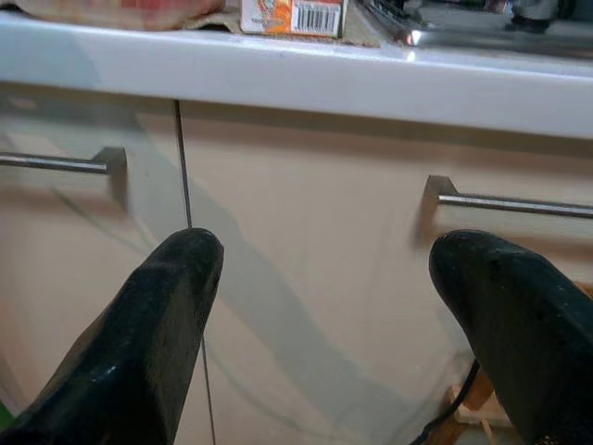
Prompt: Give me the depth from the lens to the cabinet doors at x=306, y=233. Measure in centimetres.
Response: It's 31.4 centimetres away.

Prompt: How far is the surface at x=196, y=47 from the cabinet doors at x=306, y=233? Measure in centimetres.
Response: Around 16.0 centimetres.

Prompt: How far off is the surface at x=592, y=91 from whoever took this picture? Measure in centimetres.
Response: The surface at x=592, y=91 sits about 22.1 centimetres away.

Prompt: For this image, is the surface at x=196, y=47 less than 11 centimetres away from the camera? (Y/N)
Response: N

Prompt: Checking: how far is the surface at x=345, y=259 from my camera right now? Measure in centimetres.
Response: 32.6 centimetres or so.

